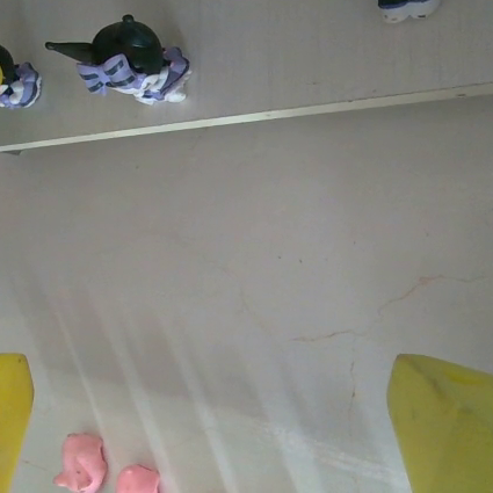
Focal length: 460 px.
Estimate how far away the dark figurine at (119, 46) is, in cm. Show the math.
Physical size ≈ 3.3 cm
Edge pixels: (112, 88), (126, 15)
Size in pixels = √((126 − 112)² + (88 − 15)²) = 74 px
Depth = focal length × physical size / size in pixels = 460 × 3.3 / 74 = 20.5 cm
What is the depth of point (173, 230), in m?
0.324
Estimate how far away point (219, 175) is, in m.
0.305
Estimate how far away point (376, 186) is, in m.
0.253
